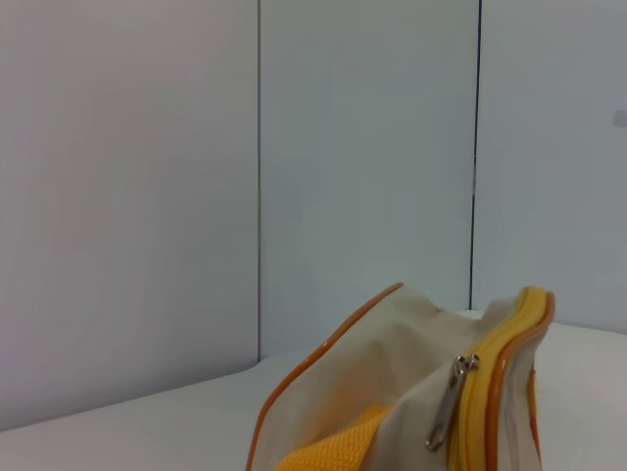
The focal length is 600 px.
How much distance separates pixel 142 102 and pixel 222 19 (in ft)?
0.401

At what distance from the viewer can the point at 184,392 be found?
0.558 meters

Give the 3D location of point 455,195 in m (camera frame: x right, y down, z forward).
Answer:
(0.210, -0.060, 0.848)

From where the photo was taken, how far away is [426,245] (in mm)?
821

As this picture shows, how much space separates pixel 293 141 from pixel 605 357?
418 mm

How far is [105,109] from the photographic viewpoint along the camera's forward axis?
0.511 metres

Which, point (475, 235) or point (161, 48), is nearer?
point (161, 48)

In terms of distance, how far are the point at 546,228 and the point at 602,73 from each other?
0.208 meters

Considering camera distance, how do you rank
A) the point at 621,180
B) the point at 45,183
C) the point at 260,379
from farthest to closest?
1. the point at 621,180
2. the point at 260,379
3. the point at 45,183

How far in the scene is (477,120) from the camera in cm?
86.1

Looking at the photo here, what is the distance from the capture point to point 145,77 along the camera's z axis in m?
0.533

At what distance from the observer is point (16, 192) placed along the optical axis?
47.2 centimetres

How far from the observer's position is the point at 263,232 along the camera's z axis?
632 mm

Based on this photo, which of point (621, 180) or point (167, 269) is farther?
point (621, 180)

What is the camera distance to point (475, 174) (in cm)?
87.2

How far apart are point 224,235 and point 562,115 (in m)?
0.482

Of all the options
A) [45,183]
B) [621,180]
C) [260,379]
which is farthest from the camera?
[621,180]

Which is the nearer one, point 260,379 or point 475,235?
point 260,379

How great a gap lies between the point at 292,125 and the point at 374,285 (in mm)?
237

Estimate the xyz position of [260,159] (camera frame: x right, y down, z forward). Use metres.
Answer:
(-0.049, -0.082, 0.622)

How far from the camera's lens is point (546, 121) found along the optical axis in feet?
2.625

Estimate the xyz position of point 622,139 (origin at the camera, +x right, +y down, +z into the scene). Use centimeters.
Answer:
(39.1, -12.2, 74.8)

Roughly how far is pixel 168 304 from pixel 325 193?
8.86 inches
